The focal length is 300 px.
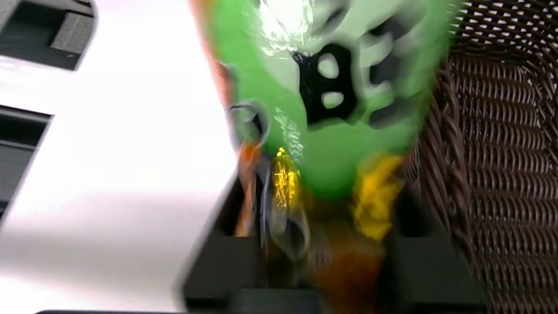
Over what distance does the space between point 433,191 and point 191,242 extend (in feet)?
0.708

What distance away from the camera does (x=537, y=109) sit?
0.339 meters

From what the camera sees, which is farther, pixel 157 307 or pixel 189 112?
pixel 189 112

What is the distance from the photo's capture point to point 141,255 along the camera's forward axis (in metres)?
0.211

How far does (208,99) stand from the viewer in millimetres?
263

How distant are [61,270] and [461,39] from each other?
439mm

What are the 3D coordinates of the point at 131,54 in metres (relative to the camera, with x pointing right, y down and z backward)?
(-0.129, -0.090, -0.264)

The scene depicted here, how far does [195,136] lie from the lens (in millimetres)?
249

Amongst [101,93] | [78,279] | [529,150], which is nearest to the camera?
[78,279]

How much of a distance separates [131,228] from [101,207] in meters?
0.026

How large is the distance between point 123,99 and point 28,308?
0.155 m

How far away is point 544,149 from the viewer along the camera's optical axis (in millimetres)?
322

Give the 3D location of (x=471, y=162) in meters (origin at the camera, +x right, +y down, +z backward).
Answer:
(0.192, 0.006, -0.297)

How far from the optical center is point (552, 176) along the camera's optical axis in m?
0.308

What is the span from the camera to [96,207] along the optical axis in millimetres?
216

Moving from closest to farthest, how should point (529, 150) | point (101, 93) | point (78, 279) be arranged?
point (78, 279) → point (101, 93) → point (529, 150)

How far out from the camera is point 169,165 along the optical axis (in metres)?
0.237

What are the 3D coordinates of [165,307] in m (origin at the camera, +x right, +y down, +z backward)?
(-0.076, 0.100, -0.202)

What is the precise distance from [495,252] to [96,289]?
0.318 meters

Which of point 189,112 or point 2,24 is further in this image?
point 2,24

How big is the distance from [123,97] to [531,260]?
38.4cm

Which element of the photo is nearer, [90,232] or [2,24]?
[90,232]

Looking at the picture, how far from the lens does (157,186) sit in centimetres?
22.9
